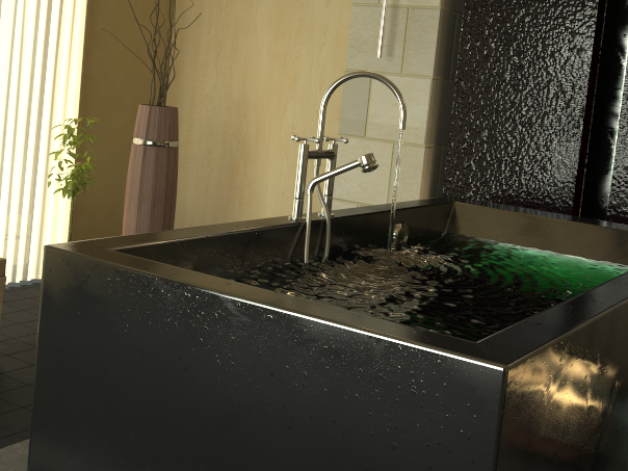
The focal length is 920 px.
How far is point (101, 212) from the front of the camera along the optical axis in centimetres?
510

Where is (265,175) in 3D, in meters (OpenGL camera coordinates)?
(-0.26, 0.33, -5.02)

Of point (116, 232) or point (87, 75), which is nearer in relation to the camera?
point (87, 75)

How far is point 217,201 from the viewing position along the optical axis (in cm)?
521

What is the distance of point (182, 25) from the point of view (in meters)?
5.25

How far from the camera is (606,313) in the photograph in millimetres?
1935

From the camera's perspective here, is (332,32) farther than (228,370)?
Yes

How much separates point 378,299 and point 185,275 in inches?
24.7

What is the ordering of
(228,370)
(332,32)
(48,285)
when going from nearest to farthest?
(228,370)
(48,285)
(332,32)

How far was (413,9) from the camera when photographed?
4098mm

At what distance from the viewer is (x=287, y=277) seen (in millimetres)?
2493

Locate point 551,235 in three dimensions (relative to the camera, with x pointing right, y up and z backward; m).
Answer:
(0.87, 0.00, -3.38)

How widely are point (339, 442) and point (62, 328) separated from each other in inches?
27.8

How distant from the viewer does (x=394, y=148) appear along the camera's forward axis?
13.8ft

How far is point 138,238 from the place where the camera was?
2.20 m

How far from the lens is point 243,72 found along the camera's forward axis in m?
5.04

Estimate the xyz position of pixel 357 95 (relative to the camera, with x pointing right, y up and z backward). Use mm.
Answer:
(203, 659, -4293)

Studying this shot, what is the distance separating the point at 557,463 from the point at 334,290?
77 centimetres

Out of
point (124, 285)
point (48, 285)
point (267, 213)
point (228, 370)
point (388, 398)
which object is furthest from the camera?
point (267, 213)

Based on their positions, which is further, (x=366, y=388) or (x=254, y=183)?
(x=254, y=183)

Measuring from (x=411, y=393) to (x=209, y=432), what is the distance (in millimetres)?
453

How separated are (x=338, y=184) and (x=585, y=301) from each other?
246 centimetres

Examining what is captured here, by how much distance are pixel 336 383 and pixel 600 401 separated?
2.27 ft
